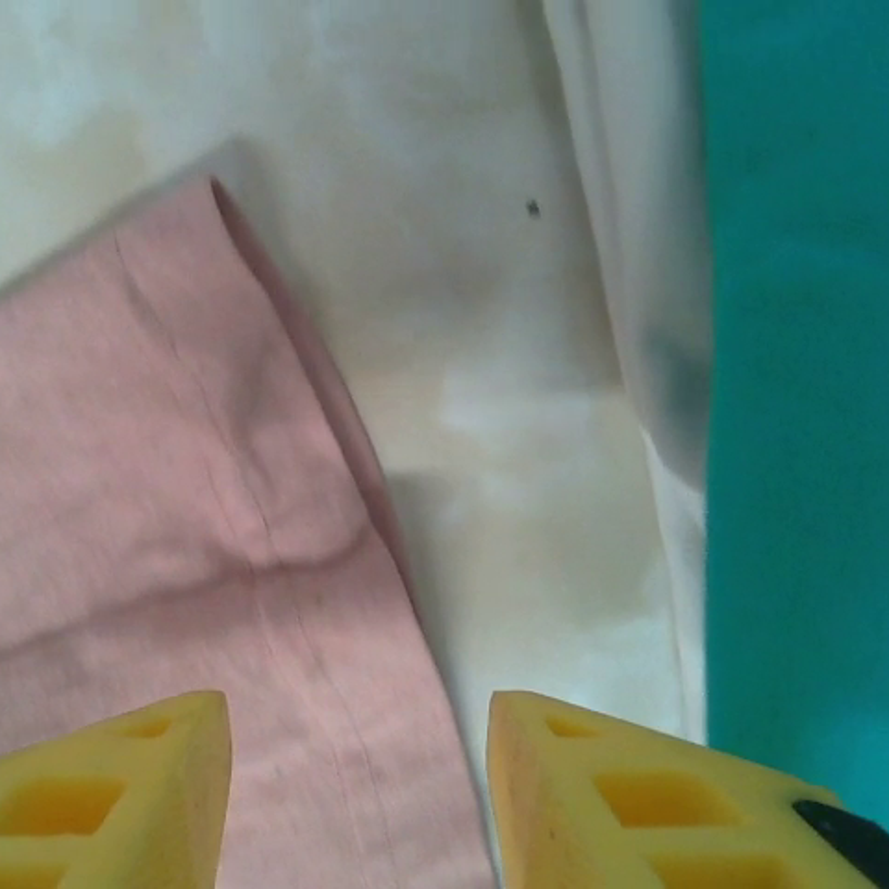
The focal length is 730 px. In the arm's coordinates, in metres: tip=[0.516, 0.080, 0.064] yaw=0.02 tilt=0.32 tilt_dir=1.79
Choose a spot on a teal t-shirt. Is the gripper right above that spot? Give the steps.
Teal t-shirt: pixel (826, 369)
Going straight down, the gripper lands at: (373, 597)
Offset right in the picture ≈ 0.052 m
Offset up in the picture ≈ 0.046 m
Picture right, in the arm's axes = (cos(yaw), sin(yaw)) = (cos(0.02), sin(0.02)) = (1.000, 0.020)
Picture up, in the arm's axes = (-sin(yaw), cos(yaw)) = (-0.020, 1.000)
Move = offset right * picture right + offset up * picture up = 0.052 * (1.000, 0.020) + 0.046 * (-0.020, 1.000) = (0.051, 0.047) m
Target = tip + move = (0.516, 0.080) + (0.051, 0.047) = (0.567, 0.127) m
Length of the move = sqrt(0.051^2 + 0.047^2) = 0.069 m
Lined up (within 0.02 m)? 0.069 >= 0.02, so no
